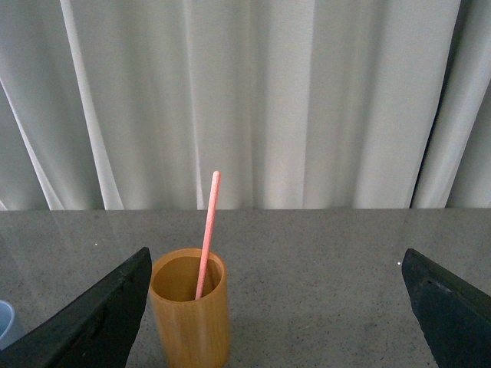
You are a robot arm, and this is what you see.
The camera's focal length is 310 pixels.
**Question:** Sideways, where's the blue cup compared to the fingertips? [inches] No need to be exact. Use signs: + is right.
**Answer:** -9

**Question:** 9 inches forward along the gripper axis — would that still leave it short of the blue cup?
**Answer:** No.

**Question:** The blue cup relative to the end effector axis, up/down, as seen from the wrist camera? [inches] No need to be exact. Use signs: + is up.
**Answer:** -8

